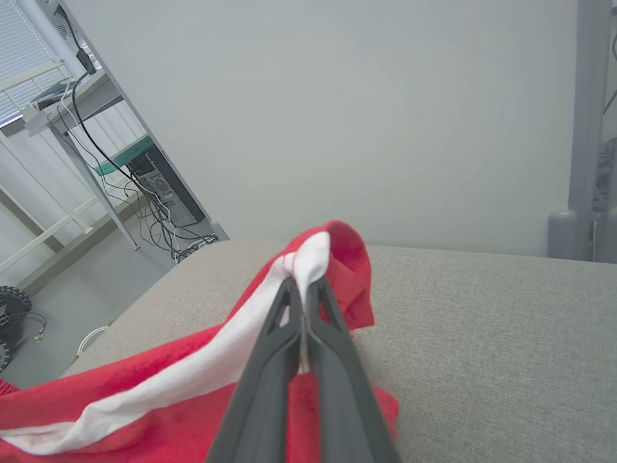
* **relative depth pixel (83, 311) wrt pixel (568, 233):** 888 millimeters
* **pixel (90, 32) compared to pixel (542, 72), nearer:** Pixel (542, 72)
* **pixel (404, 415) distance from viewpoint:** 225 millimeters
* **measured depth of pixel (268, 201):** 863 millimeters
